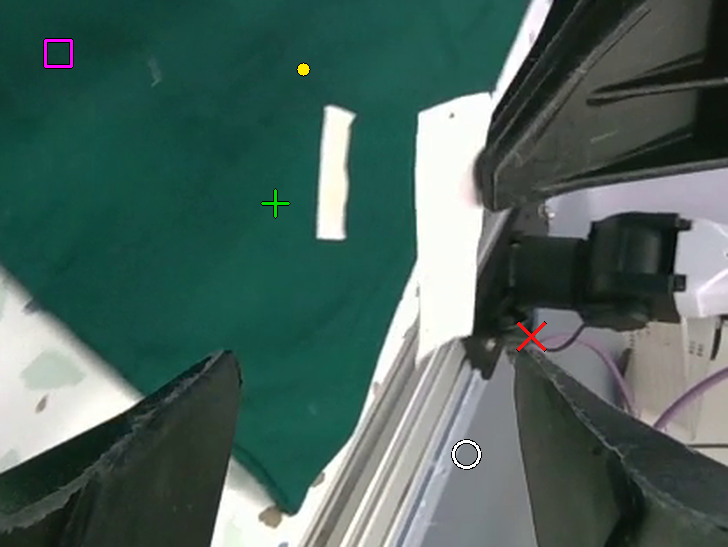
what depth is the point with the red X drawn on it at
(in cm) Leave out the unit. 59.1
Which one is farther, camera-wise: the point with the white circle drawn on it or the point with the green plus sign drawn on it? point with the white circle drawn on it
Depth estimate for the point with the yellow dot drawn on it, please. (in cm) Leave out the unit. 34.1
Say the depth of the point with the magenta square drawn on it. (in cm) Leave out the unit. 23.2
